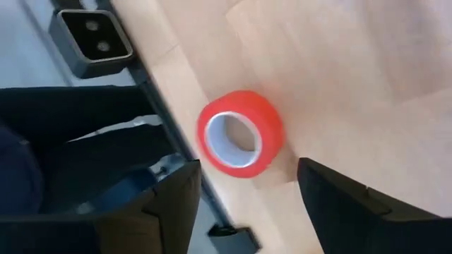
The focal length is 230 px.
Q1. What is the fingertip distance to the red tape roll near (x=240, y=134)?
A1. Looks like 78 millimetres.

